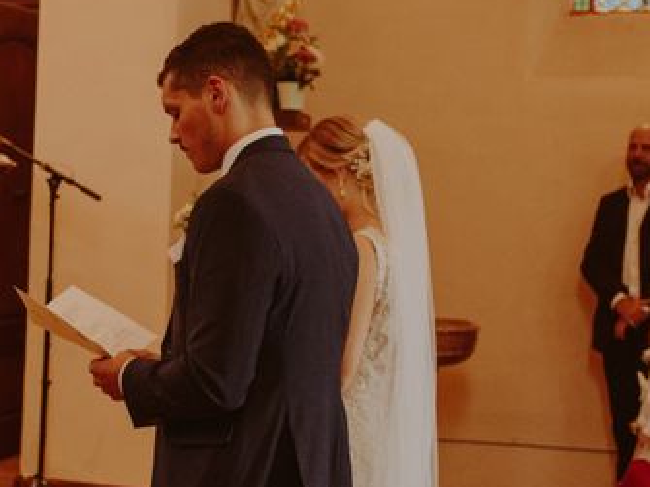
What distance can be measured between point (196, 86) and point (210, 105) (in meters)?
0.04

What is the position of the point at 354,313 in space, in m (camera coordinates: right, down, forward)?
(0.07, 0.17, 3.26)

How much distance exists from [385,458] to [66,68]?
2707mm

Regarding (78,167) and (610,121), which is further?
(610,121)

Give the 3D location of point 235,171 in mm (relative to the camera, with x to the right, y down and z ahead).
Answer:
(-153, -123, 2295)

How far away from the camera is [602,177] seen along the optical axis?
23.1 feet

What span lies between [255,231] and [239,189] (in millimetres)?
81

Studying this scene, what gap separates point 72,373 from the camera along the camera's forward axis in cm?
548

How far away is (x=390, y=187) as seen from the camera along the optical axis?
3.40m

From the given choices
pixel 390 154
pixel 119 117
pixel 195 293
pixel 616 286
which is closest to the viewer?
pixel 195 293

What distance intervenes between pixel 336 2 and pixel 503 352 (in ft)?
6.80

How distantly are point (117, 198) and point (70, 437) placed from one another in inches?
39.8

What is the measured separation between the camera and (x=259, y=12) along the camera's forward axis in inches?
247

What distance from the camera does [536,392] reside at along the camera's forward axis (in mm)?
7096

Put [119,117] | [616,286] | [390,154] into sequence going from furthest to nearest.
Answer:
[616,286], [119,117], [390,154]

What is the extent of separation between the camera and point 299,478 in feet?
7.51

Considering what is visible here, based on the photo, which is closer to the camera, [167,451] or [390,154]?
[167,451]

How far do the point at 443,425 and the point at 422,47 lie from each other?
2016mm

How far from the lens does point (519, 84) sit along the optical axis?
280 inches

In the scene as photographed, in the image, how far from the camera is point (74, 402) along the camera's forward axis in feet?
18.0

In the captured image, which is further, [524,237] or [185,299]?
[524,237]

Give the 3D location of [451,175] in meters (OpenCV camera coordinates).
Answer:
(0.67, -0.36, 7.16)

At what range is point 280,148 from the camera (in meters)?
2.37
